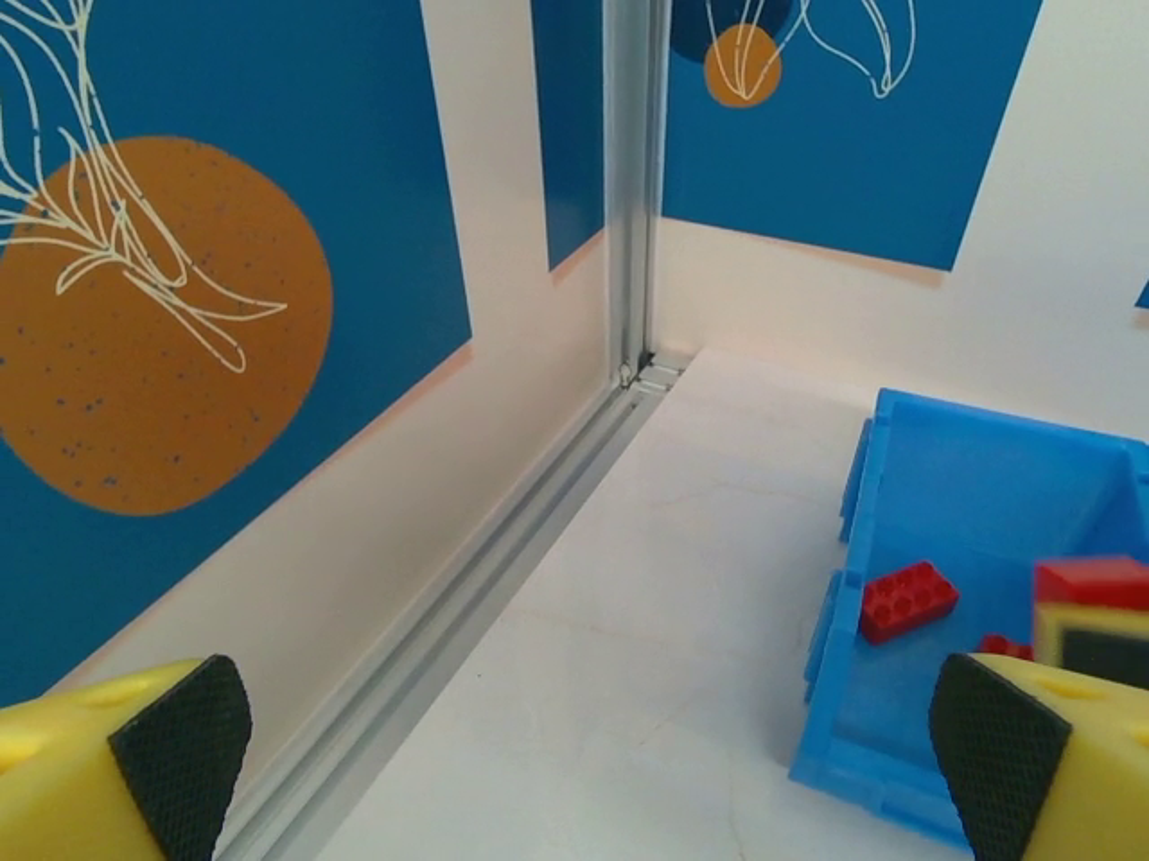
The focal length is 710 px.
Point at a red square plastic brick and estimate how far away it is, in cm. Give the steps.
Pixel: (907, 600)
Edges: (892, 572), (915, 627)
Size in pixels = sqrt((915 - 892)^2 + (627 - 572)^2) = 60 px
Actual size: about 3.6 cm
Distance = focal length * actual size / size in pixels = 710 * 3.6 / 60 = 42.6 cm
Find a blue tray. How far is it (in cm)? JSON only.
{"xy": [982, 494], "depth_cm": 46.6}
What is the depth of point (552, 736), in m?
0.405
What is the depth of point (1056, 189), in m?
0.490
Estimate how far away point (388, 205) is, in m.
0.385
